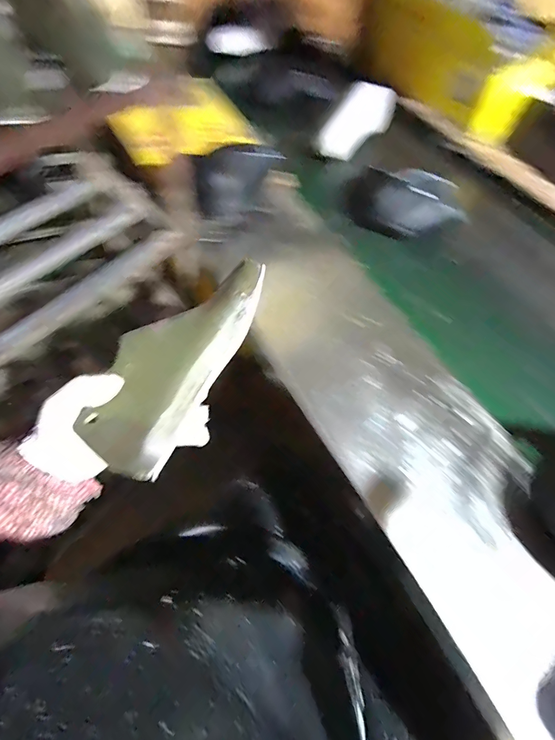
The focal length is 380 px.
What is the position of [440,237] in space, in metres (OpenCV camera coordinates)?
(0.304, -0.246, 0.699)

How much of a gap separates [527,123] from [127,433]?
97.9cm

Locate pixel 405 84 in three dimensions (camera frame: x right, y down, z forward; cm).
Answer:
(35.1, -78.4, 103.3)

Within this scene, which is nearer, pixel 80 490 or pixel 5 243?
pixel 80 490

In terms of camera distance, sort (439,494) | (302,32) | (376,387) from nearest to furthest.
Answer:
(439,494)
(376,387)
(302,32)

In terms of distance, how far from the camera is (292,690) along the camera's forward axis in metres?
0.31

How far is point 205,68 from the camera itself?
1.04 metres

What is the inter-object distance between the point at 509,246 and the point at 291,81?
851mm

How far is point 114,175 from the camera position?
67.1 centimetres

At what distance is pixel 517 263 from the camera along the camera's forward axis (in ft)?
2.18

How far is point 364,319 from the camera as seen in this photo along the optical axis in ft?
1.93

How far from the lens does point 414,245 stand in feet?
2.34

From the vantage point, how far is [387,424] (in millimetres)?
493

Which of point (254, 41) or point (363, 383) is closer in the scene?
point (363, 383)

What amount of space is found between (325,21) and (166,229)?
0.81 meters

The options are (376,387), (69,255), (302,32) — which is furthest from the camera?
(302,32)

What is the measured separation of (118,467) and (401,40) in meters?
1.21

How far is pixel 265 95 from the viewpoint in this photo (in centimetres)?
109.4

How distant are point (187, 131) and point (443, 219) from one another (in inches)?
21.20

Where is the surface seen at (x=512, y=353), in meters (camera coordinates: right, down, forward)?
(0.428, -0.030, 0.685)

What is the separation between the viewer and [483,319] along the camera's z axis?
27.79 inches

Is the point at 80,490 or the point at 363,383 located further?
the point at 363,383

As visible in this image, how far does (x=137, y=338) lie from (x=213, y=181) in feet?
1.24
